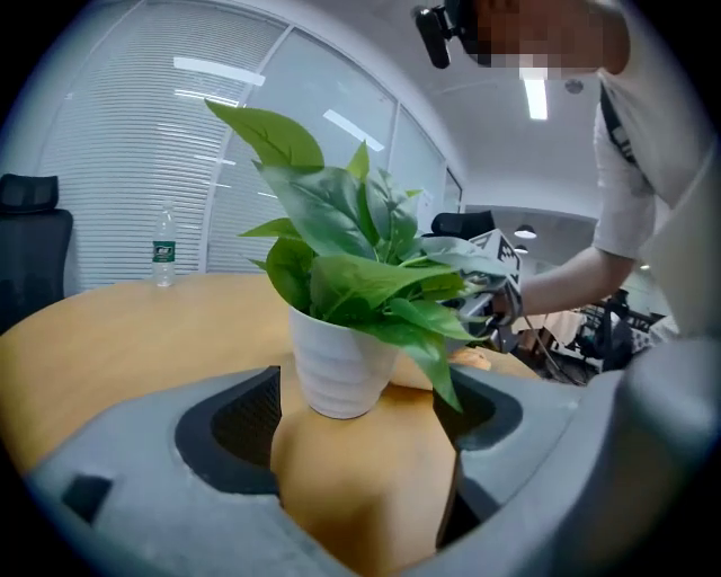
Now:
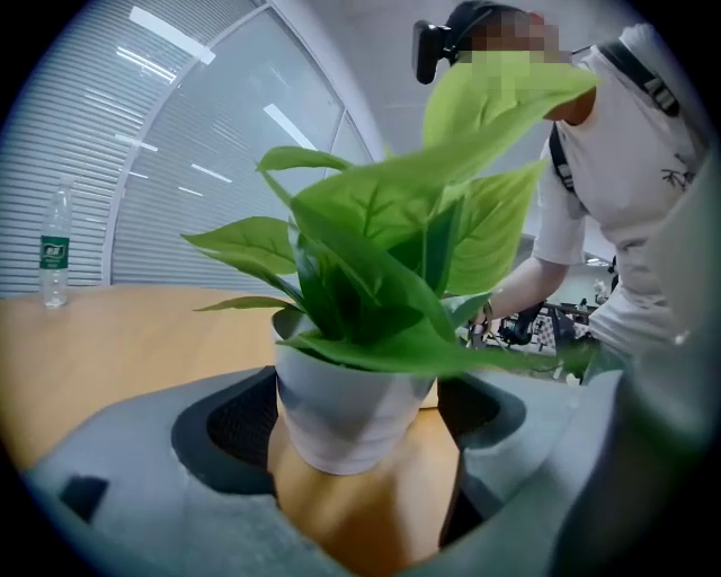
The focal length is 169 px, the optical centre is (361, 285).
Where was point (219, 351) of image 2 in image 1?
[286, 315]
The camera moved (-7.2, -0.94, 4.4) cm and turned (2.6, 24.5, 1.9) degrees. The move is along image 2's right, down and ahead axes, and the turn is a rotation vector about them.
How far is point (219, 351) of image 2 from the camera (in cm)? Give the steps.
In image 1: (286, 315)
Lens distortion: too large to triangulate
Depth by eye ~ 18.3 cm
